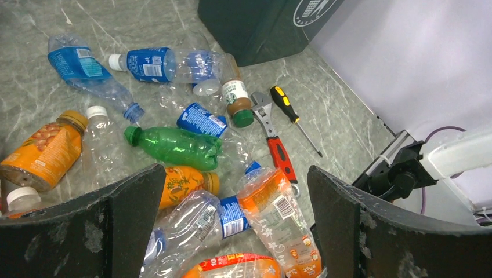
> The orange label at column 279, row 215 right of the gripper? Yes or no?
yes
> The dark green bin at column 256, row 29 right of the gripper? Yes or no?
yes
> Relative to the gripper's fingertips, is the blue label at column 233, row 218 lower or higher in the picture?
lower
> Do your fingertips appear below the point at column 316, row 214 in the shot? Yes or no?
no
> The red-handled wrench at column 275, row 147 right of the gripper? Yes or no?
yes
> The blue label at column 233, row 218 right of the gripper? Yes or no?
no
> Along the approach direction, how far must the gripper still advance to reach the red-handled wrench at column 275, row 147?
23.7 centimetres
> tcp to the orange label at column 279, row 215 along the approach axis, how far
6.8 centimetres
